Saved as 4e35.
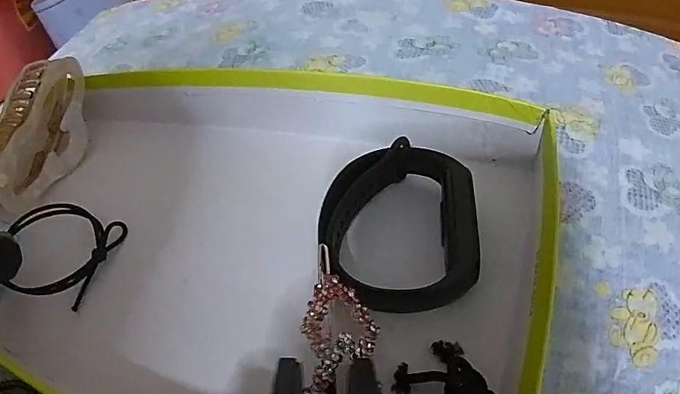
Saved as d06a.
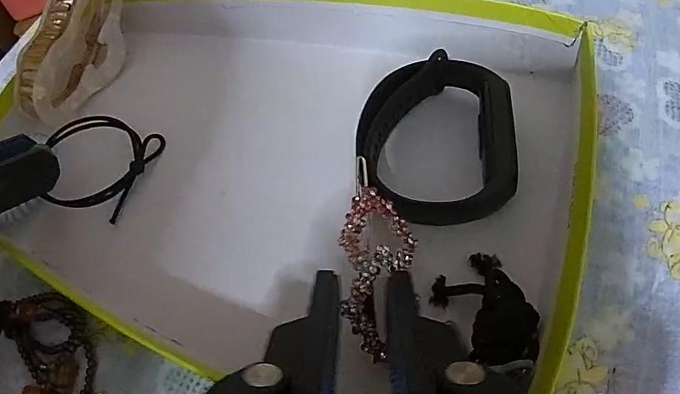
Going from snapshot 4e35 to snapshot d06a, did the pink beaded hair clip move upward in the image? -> yes
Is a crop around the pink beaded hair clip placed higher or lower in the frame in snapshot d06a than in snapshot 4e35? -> higher
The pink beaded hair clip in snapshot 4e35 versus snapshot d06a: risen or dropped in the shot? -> dropped
